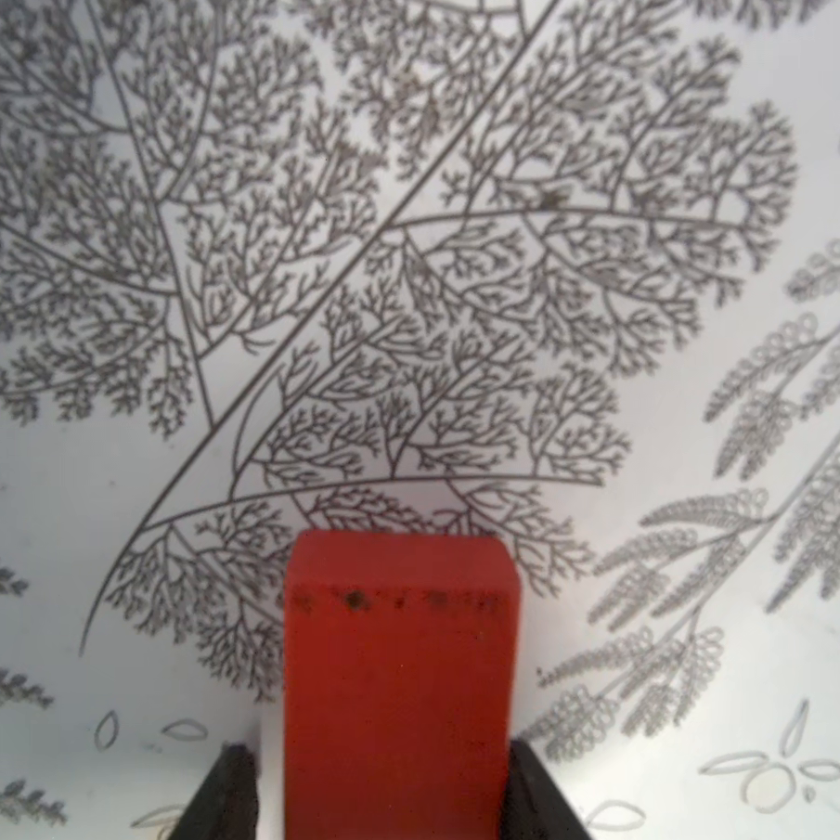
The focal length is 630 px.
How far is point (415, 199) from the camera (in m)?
0.081
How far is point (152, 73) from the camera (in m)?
0.078
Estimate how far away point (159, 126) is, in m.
0.079
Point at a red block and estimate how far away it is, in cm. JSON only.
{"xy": [397, 607], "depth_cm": 7.8}
